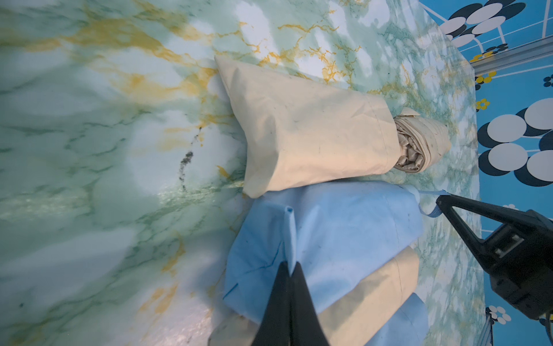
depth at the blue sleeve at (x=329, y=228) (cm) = 11
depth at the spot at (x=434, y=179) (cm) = 35
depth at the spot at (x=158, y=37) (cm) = 10
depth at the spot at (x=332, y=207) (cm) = 12
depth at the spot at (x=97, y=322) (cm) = 9
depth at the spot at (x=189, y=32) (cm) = 11
